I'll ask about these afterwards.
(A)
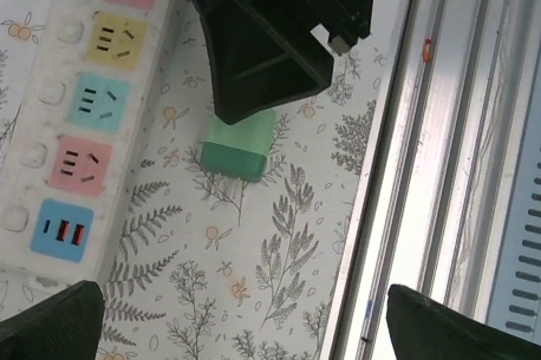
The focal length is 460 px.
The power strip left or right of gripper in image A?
left

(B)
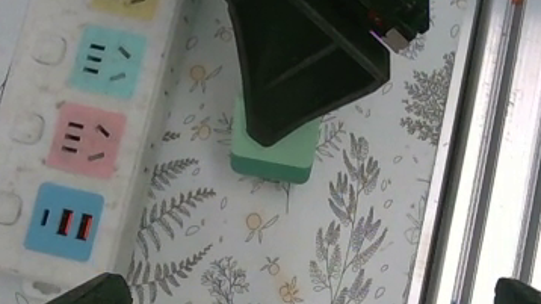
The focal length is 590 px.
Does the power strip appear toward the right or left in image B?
left

